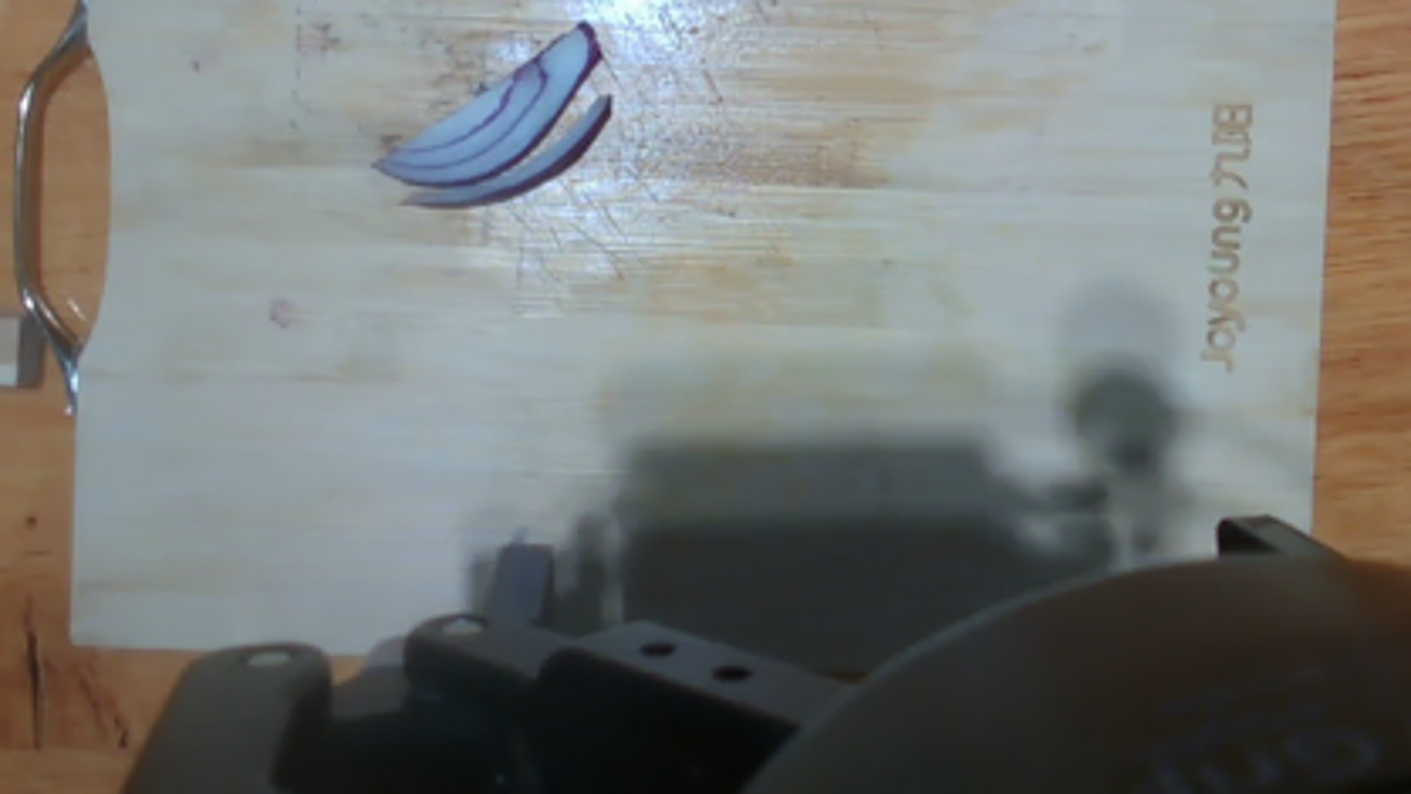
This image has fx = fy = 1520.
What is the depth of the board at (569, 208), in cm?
40.9
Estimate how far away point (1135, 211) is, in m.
0.412
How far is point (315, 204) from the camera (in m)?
0.411
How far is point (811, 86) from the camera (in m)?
0.411
